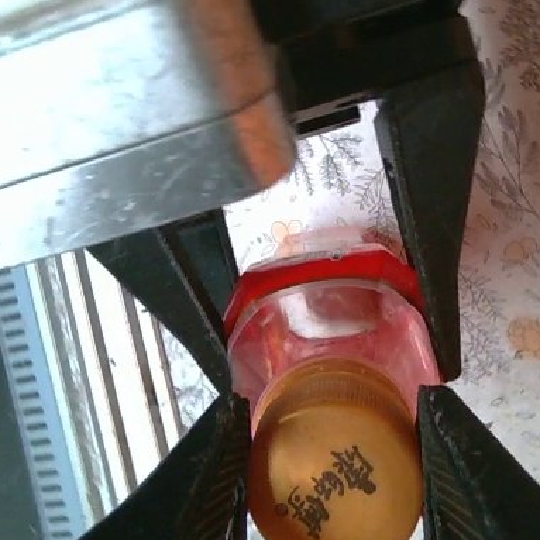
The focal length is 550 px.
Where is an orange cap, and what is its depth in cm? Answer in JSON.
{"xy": [334, 467], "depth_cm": 8.8}
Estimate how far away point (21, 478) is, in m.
0.389
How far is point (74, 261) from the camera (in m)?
0.364
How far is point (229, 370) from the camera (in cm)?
13.9
